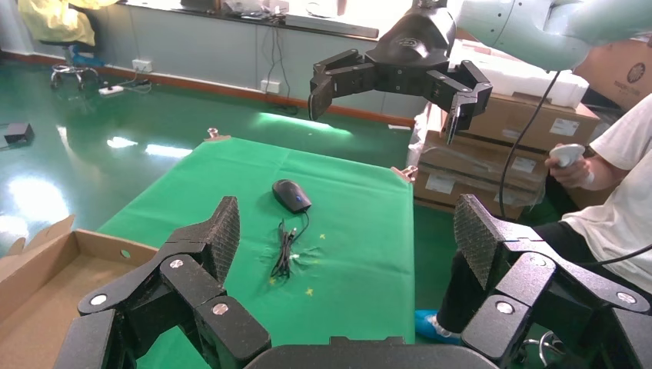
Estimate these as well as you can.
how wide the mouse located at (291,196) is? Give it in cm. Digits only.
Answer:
5.9
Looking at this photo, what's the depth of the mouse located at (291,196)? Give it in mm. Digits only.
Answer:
738
